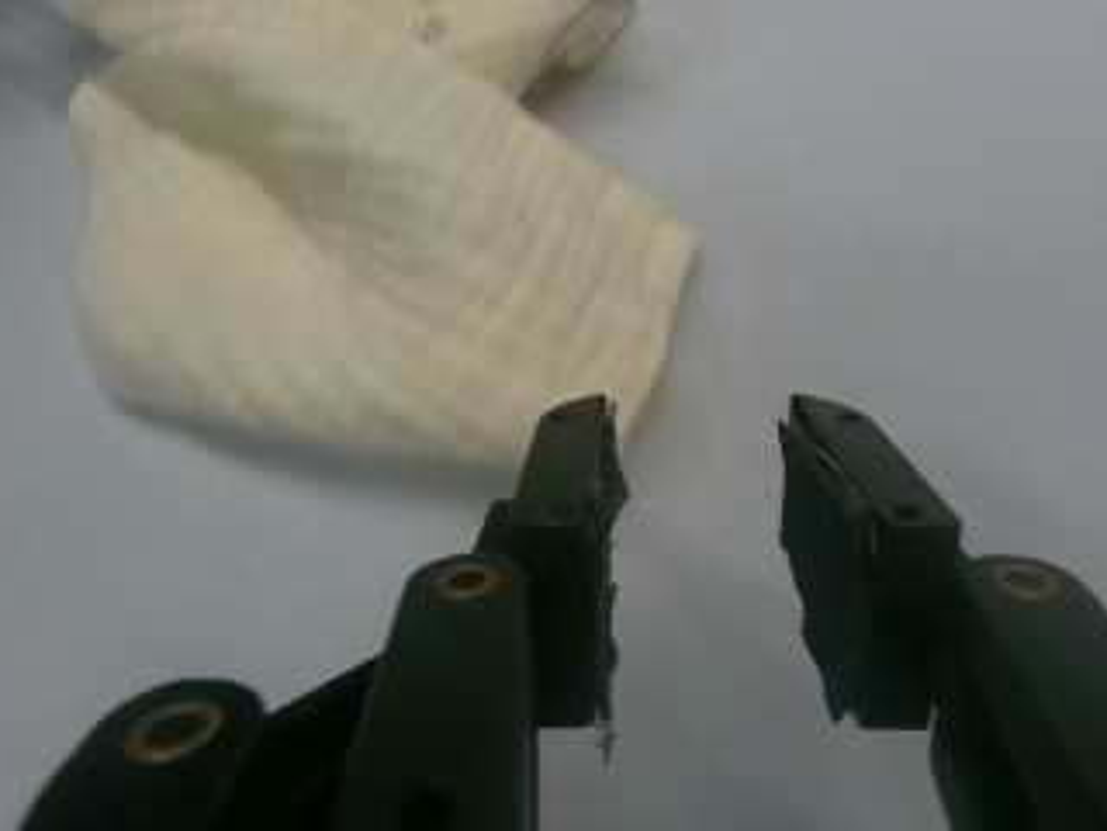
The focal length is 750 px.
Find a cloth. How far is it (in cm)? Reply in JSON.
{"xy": [368, 275], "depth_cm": 17.3}
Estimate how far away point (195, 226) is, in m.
0.182
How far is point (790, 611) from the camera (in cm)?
14.0
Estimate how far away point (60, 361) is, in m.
0.192
